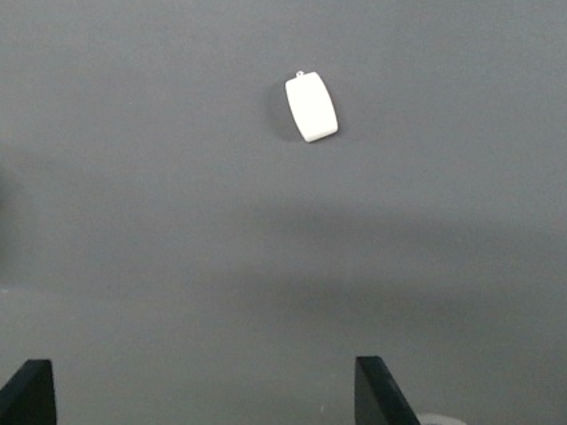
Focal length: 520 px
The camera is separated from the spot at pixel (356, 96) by 51.8 centimetres.
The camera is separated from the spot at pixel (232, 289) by 57.1 centimetres.
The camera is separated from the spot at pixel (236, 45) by 50.1 centimetres.
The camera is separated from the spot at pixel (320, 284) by 57.1 centimetres.
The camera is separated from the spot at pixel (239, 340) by 58.8 centimetres.
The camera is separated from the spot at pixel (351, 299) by 57.7 centimetres.
